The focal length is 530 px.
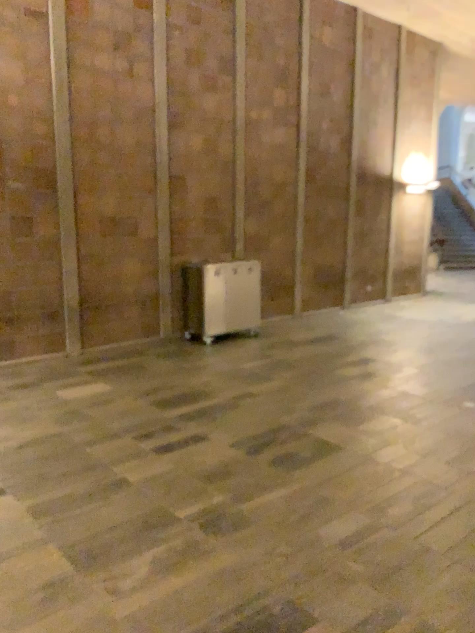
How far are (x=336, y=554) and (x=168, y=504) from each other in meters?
0.94

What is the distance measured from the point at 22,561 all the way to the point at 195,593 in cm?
83

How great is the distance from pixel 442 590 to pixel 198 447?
181cm

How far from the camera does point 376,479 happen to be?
3.22m

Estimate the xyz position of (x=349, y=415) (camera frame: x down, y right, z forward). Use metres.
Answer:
(0.80, 0.88, 4.24)

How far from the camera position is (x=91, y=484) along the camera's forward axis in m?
3.13

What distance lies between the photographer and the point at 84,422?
13.3 ft

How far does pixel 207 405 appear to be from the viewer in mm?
4465

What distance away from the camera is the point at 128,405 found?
4.43 meters

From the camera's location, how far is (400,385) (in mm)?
4914

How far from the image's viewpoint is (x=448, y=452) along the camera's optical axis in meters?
3.60

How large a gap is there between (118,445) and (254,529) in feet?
4.42

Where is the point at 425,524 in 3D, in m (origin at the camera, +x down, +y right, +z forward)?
(1.09, 0.97, 2.76)

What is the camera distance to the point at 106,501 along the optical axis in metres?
2.94

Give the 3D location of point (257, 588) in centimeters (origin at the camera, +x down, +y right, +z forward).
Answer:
(116, 8, 226)

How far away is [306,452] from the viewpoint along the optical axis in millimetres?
3578
